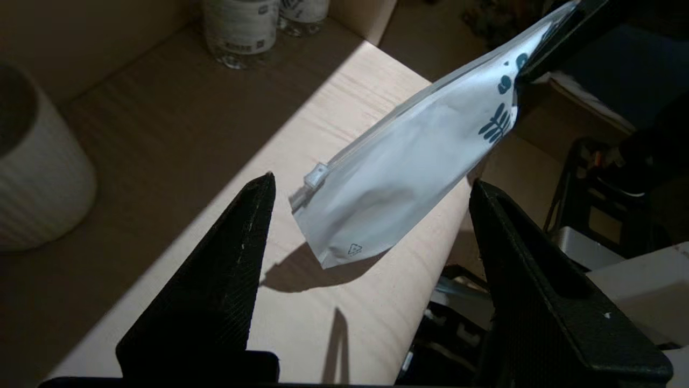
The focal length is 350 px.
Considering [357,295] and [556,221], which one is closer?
[357,295]

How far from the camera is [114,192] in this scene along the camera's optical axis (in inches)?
10.43

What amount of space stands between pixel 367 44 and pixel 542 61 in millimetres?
228

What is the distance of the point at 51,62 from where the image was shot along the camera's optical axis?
0.258m

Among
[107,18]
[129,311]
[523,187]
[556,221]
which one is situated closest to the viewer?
[129,311]

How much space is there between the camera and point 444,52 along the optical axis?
1653 millimetres

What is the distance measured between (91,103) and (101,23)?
64mm

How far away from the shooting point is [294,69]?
364mm

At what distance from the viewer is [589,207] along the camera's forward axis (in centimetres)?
53.0

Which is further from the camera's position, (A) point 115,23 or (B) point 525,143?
(B) point 525,143

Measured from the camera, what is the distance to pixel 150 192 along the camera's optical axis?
0.273 metres

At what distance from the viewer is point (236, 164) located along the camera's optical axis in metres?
0.305

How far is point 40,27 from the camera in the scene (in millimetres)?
238

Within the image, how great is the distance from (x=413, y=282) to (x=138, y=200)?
23.1 centimetres

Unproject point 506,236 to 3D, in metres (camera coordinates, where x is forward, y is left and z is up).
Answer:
(0.093, -0.043, -0.010)

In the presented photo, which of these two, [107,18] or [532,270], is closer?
[532,270]

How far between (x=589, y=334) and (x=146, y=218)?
0.914 feet

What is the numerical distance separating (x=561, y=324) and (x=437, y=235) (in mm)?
261

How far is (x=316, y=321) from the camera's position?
266 millimetres

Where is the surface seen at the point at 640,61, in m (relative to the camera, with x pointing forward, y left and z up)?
(1.035, -0.886, 0.411)

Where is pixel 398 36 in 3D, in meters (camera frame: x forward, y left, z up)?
(1.599, -0.248, 0.744)

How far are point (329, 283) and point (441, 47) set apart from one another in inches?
64.88

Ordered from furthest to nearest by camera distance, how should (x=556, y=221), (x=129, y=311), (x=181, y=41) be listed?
(x=556, y=221) > (x=181, y=41) > (x=129, y=311)
